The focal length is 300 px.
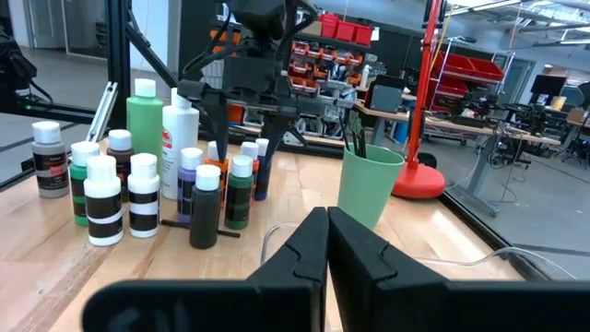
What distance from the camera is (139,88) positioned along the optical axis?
422 millimetres

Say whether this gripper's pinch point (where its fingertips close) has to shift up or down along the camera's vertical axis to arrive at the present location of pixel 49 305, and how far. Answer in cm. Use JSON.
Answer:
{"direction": "down", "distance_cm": 10.1}

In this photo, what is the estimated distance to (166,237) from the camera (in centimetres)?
36.9

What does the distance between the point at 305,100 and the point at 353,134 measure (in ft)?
0.283

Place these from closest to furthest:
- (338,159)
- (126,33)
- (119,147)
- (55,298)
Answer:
(55,298), (119,147), (126,33), (338,159)

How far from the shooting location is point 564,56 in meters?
3.791

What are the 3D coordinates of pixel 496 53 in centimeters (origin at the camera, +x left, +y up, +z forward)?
(-261.9, 149.6, 389.3)

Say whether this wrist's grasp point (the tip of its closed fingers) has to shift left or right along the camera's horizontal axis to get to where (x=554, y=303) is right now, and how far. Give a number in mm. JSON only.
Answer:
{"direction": "right", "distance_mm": 20}

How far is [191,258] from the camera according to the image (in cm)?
34.2

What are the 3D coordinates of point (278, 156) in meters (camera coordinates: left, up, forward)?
(0.043, 0.028, 0.713)

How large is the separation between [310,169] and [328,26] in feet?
5.666

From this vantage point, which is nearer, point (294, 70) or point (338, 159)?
point (338, 159)

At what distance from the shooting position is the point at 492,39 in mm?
3849

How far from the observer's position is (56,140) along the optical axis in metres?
0.383

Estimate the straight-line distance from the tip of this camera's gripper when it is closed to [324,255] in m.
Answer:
0.040

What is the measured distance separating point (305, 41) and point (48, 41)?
4672mm

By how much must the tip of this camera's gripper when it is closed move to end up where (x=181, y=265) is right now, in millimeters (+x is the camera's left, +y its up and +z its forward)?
(139, -89, 221)

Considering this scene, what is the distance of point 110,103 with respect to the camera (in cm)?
64.4

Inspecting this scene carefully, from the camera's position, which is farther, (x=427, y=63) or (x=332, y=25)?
(x=332, y=25)

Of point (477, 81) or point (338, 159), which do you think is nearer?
point (338, 159)

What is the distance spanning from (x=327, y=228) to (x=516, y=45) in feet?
16.220

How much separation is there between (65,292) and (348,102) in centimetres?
207.5

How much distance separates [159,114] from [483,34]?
4617mm

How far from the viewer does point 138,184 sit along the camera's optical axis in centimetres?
33.3

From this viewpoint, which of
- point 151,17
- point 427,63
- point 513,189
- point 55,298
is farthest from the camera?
point 151,17

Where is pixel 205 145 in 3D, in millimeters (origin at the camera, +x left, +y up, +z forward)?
(214, 53, 699)

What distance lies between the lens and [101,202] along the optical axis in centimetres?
31.4
